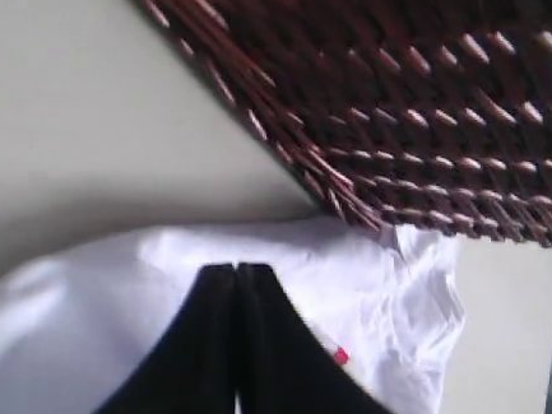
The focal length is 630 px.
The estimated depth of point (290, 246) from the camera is 0.351 meters.
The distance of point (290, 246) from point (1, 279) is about 0.162 meters.
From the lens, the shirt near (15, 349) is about 0.239 meters away.
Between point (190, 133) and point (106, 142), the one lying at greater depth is point (190, 133).
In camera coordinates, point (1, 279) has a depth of 0.233 meters.
